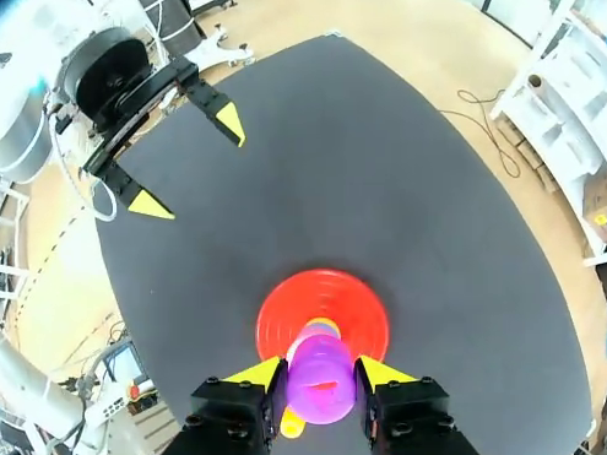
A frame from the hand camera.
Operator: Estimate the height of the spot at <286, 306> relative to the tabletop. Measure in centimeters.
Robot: Approx. 2.4cm
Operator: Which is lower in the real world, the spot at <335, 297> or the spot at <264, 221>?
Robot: The spot at <264, 221>
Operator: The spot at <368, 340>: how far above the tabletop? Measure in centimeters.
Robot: Approx. 2.3cm
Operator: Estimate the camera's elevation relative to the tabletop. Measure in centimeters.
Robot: Approx. 34.4cm
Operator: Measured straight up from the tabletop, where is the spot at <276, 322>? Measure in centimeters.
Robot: Approx. 2.4cm
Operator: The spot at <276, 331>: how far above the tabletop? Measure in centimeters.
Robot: Approx. 2.4cm
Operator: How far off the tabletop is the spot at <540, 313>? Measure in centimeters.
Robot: Approx. 0.0cm
